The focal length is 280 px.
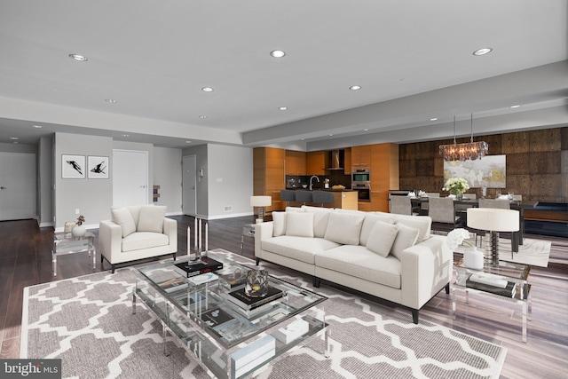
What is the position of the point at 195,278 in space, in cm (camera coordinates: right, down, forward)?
(-78, 78, 250)

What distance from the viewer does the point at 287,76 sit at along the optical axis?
4023mm

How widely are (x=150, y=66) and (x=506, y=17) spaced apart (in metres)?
3.83

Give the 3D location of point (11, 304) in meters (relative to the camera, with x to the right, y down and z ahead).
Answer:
(-2.70, 1.14, 2.82)

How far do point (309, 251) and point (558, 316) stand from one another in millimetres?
2354

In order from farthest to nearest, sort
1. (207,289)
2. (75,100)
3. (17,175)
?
(17,175)
(75,100)
(207,289)

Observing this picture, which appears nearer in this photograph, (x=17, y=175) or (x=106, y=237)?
(x=106, y=237)

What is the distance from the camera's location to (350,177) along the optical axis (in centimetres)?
1005

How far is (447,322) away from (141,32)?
3921 mm

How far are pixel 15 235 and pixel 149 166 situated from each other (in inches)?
133

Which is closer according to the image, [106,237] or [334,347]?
[334,347]

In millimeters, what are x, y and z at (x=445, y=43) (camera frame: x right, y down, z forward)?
(1734, -1567, 3057)

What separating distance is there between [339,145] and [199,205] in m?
5.03

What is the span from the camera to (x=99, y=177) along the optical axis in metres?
7.18

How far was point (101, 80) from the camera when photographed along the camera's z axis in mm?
4047

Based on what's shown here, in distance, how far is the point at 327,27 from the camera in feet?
8.91

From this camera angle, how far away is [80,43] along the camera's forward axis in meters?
2.97

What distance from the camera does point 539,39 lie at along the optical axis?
294cm

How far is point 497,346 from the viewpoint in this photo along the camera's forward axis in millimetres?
2127

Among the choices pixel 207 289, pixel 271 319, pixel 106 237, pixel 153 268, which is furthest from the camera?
pixel 106 237

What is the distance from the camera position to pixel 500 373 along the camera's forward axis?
1840 millimetres

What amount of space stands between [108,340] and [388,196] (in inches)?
307

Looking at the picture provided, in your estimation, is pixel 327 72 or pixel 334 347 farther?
pixel 327 72
